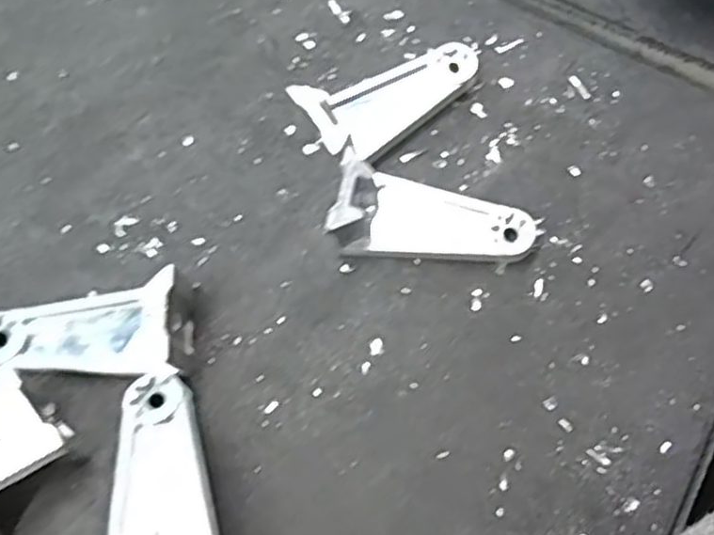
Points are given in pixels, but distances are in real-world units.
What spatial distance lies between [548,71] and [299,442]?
0.232 m

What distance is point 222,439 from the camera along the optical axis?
1.108 feet

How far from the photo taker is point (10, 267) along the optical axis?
0.382 m

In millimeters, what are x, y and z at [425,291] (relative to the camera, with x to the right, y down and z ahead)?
(36, 12, 347)

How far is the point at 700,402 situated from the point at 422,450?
0.132 meters

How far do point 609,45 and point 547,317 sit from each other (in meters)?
0.163

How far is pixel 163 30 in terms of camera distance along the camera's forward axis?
1.378ft

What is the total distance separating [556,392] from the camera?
320mm

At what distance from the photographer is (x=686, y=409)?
30.8cm

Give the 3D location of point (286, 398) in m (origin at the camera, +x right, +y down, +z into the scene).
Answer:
(-0.029, 0.060, 0.340)

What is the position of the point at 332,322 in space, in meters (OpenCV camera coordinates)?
(-0.009, 0.027, 0.348)

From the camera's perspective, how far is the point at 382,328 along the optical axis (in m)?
0.344

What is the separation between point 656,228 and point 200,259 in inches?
8.95

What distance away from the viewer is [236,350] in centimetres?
35.1

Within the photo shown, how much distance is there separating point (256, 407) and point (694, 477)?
203 millimetres

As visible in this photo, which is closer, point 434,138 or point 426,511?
point 426,511

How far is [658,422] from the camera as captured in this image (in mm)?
308

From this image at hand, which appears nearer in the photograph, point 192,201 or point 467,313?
point 467,313

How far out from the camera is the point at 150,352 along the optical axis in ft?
1.143

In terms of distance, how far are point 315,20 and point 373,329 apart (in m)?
0.182

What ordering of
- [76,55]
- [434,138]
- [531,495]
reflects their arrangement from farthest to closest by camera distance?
[76,55] → [434,138] → [531,495]

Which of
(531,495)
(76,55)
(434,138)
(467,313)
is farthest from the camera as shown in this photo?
(76,55)

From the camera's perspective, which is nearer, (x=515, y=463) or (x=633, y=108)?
(x=515, y=463)
